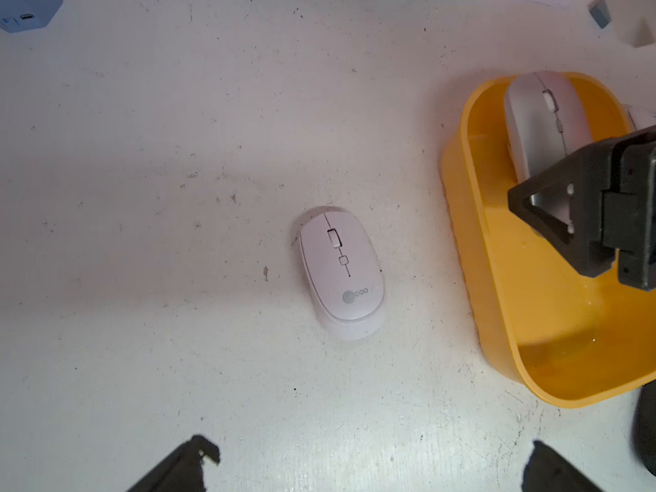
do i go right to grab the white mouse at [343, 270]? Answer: nope
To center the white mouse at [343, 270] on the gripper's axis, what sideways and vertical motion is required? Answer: left: 1.4 cm and down: 2.5 cm
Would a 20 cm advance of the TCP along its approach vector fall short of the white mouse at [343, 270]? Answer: nope
